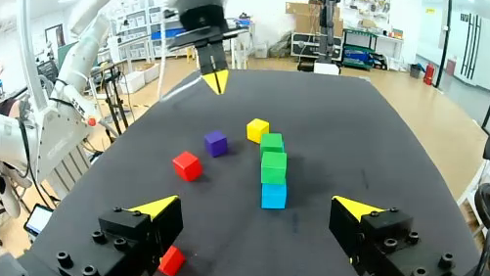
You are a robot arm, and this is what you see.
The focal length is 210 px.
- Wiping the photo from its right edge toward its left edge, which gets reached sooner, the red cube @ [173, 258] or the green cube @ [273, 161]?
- The green cube
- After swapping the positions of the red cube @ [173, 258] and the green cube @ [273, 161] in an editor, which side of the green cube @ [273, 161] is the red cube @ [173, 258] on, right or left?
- Right
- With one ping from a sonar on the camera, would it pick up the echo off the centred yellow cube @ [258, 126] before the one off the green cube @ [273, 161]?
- No
